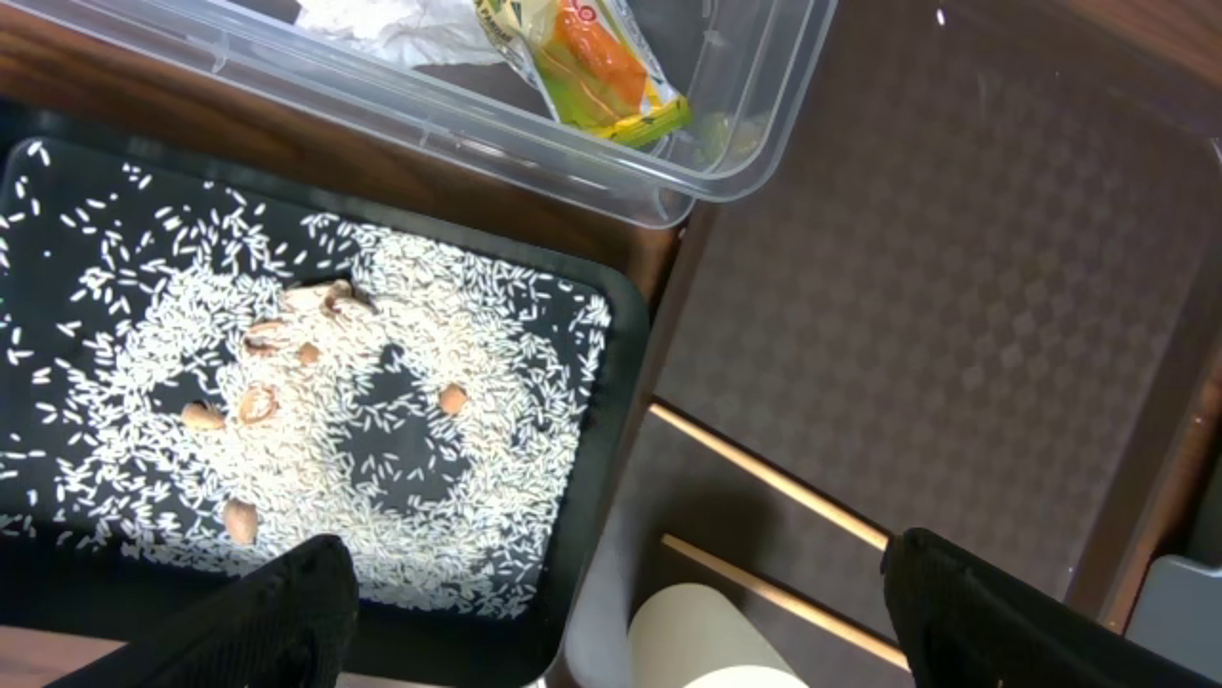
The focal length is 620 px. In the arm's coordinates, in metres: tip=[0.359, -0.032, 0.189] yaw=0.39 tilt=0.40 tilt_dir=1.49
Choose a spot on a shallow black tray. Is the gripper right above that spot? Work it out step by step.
Shallow black tray: at (69, 593)
Where the gripper would land: (532, 374)
Offset right in the picture ≈ -0.190 m
Offset up in the picture ≈ -0.087 m
Picture right, in the arm's axes = (cos(yaw), sin(yaw)) = (cos(0.39), sin(0.39)) = (0.925, 0.380)
Picture up, in the arm's axes = (-sin(yaw), cos(yaw)) = (-0.380, 0.925)
Move = offset right × picture right + offset up × picture up = -0.190 × (0.925, 0.380) + (-0.087) × (-0.380, 0.925) = (-0.143, -0.153) m
Goal = tip + move = (0.359, -0.032) + (-0.143, -0.153) = (0.216, -0.185) m
Length of the move = √((-0.143)² + (-0.153)²) = 0.209 m
Lined up (within 0.02 m)? 0.209 ≥ 0.02, so no
